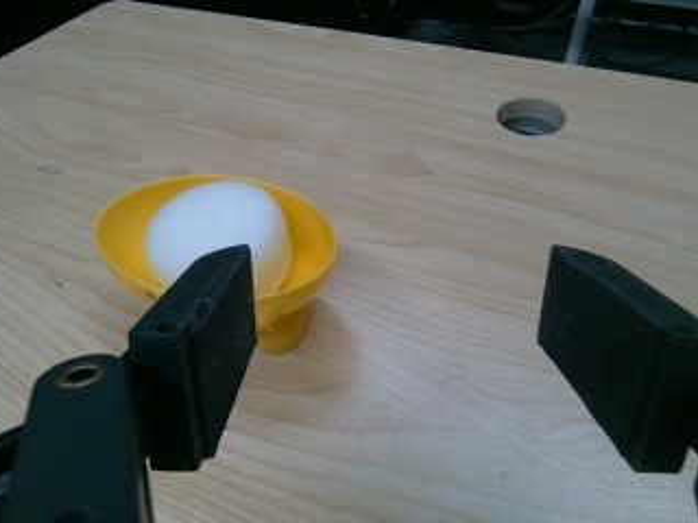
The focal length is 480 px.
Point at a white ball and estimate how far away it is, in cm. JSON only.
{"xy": [223, 214], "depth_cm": 21.4}
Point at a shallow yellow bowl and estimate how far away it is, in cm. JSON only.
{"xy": [284, 306], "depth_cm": 20.4}
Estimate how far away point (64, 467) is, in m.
0.051
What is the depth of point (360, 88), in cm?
40.2
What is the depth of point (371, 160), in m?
0.336
